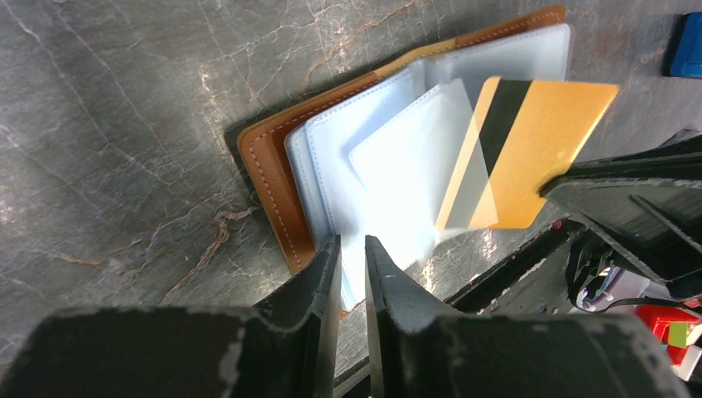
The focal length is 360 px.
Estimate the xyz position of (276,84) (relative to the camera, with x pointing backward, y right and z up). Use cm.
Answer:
(-12.1, -2.7, 3.9)

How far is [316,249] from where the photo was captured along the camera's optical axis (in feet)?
0.477

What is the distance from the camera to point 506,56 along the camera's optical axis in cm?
15.2

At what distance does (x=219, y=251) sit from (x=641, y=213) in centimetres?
18.7

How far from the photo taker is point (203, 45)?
0.341ft

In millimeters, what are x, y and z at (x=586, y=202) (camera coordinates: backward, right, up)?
(-168, 108, -1)

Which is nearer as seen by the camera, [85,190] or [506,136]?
[85,190]

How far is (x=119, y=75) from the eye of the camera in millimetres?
94

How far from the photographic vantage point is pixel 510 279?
0.959 ft

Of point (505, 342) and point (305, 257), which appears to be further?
point (305, 257)

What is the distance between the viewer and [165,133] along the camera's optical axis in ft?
0.345

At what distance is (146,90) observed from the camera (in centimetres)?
9.9

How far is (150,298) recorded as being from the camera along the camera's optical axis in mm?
117

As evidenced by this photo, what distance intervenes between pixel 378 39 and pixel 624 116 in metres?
0.308

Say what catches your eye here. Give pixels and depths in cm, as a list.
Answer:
- gold credit card [542, 133]: 15.1 cm

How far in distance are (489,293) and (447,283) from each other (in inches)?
2.78

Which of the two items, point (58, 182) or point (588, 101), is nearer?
point (58, 182)

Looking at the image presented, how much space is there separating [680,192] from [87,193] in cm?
22.2
